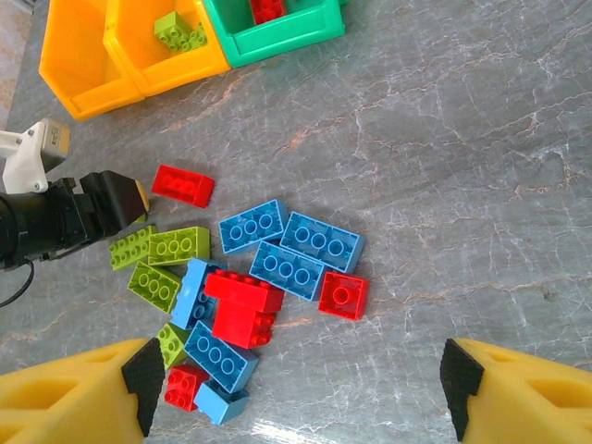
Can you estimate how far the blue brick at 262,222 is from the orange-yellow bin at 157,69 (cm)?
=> Roughly 21.4 cm
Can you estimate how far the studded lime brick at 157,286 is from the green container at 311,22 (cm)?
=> Roughly 29.6 cm
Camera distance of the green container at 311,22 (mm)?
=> Roughly 323 mm
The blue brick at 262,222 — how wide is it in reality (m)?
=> Roughly 0.030 m
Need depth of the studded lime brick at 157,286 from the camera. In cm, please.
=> Roughly 37.1 cm
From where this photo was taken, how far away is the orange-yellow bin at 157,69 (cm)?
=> Roughly 39.0 cm
